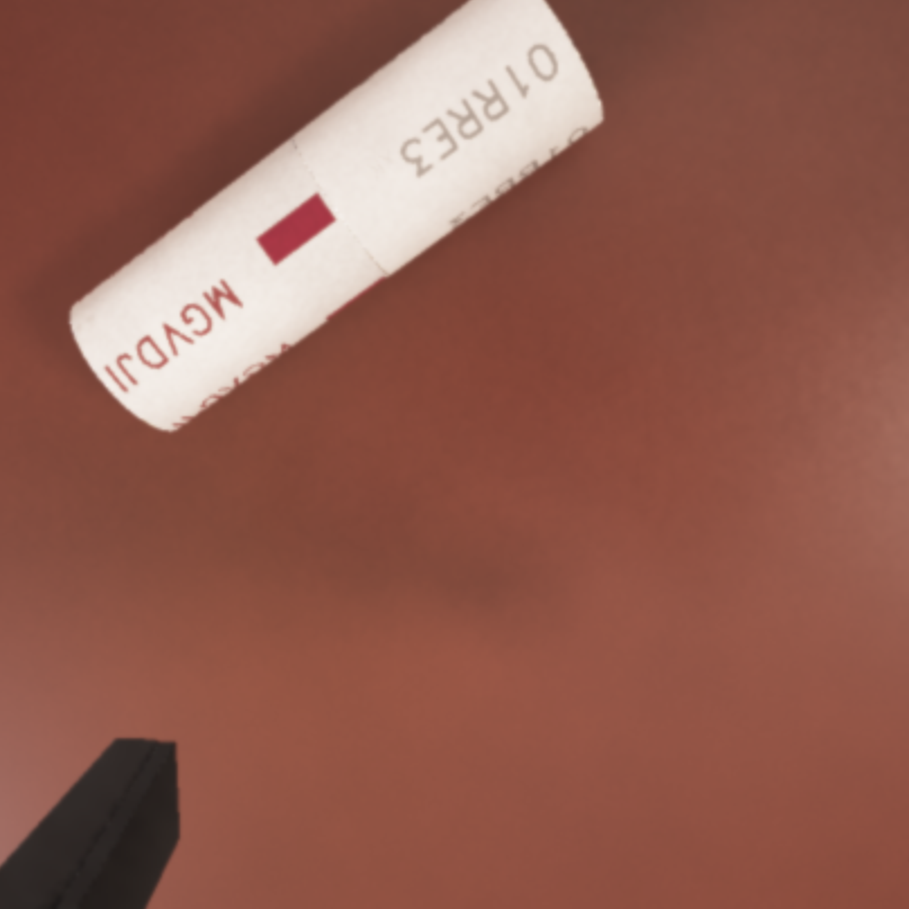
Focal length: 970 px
1. Could you estimate how far the battery at pixel (340, 205) is from the fingertips of the gripper?
71 millimetres
2. Which lies nearer to the arm's fingertips, the spot at (768, 217) or the spot at (102, 23)?
The spot at (768, 217)
